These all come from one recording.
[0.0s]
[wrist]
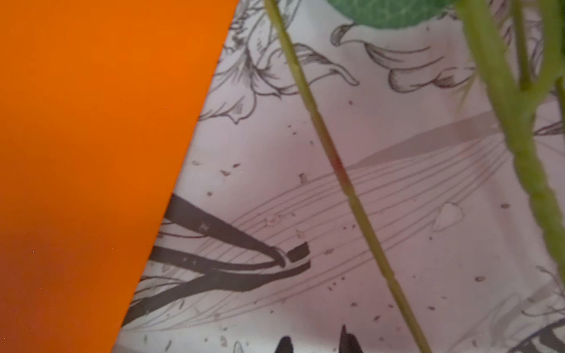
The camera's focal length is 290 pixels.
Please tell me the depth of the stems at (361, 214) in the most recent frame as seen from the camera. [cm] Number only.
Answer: 10.2
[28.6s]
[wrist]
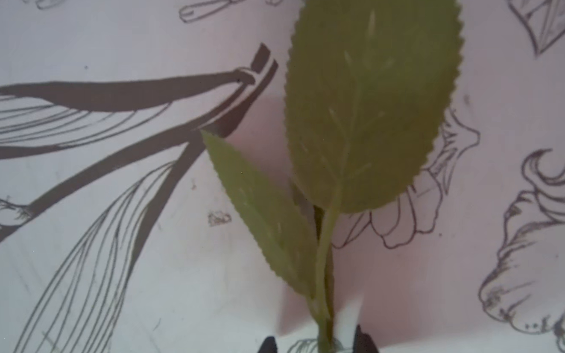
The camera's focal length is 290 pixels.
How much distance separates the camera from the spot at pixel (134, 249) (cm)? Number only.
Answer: 11.4
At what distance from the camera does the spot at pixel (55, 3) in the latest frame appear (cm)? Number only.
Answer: 11.4
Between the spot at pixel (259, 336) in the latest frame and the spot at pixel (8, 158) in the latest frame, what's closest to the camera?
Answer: spot at pixel (259, 336) in the latest frame
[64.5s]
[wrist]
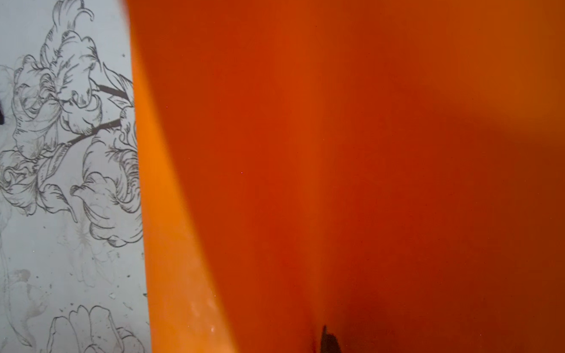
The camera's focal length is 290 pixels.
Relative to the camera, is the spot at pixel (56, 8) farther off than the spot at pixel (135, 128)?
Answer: yes
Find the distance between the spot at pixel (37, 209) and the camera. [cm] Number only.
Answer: 21.5
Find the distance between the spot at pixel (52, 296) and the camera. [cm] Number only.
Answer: 20.8
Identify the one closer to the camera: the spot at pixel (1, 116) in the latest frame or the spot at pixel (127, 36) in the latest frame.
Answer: spot at pixel (127, 36) in the latest frame
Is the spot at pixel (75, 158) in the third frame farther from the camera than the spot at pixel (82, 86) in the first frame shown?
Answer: yes
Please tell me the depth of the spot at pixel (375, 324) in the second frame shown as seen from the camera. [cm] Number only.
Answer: 9.3
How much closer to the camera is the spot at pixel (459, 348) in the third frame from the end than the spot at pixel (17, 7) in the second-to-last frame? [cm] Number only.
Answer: 2.5
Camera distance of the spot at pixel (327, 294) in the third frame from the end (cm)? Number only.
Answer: 10.5
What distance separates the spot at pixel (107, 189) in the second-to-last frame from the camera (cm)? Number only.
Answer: 11.5
